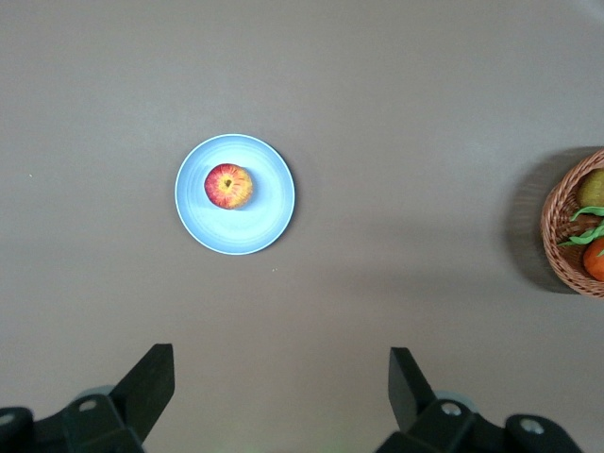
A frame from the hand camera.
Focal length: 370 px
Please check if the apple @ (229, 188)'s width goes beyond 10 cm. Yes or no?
No.
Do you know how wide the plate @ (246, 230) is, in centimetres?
20 cm.
